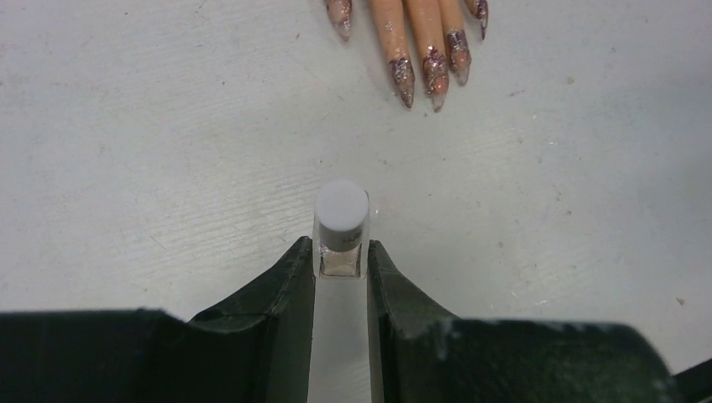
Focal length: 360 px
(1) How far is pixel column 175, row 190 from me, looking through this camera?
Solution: roughly 19.4 centimeters
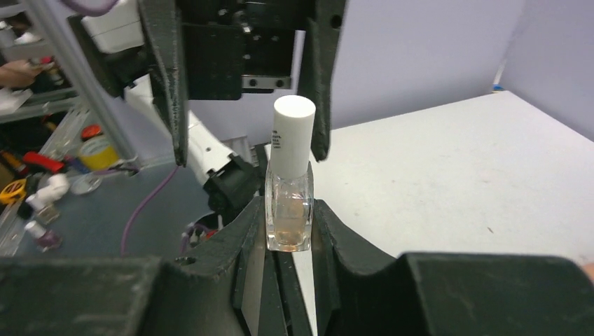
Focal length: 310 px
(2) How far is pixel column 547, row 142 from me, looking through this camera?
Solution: roughly 67.8 centimeters
